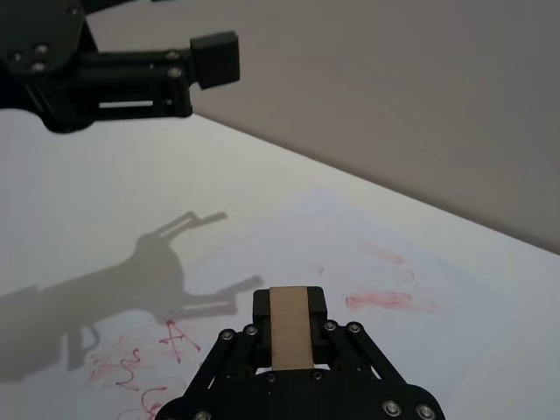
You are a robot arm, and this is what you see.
So how far is the stamp near column 290, row 330 from the spot at column 450, row 123?
(A) 268 millimeters (B) 2781 millimeters (C) 585 millimeters (D) 1275 millimeters
A
For this image, determine the depth of the stamp near column 290, row 330.
(A) 29 millimeters (B) 85 millimeters (C) 145 millimeters (D) 50 millimeters
C
Which would the camera see as farther away: the spot at column 80, row 401 or the spot at column 470, row 151?
(A) the spot at column 470, row 151 (B) the spot at column 80, row 401
A
How much extra distance from the camera does the spot at column 450, row 123 have compared with the spot at column 401, row 317?
(A) 43 millimeters (B) 18 millimeters (C) 28 millimeters (D) 12 millimeters
A
Judging from the image, how far is the spot at column 534, row 244 from the spot at column 294, row 279?
(A) 150 millimeters (B) 239 millimeters (C) 95 millimeters (D) 380 millimeters
B
Need depth of the spot at column 294, row 279 from the camera.
(A) 140 millimeters (B) 65 millimeters (C) 301 millimeters (D) 30 millimeters
C
Looking at this photo, what's the depth of the spot at column 534, row 244?
(A) 333 millimeters (B) 502 millimeters
A
Estimate how far from the lens the spot at column 440, row 70 is.
(A) 140 millimeters (B) 298 millimeters
B
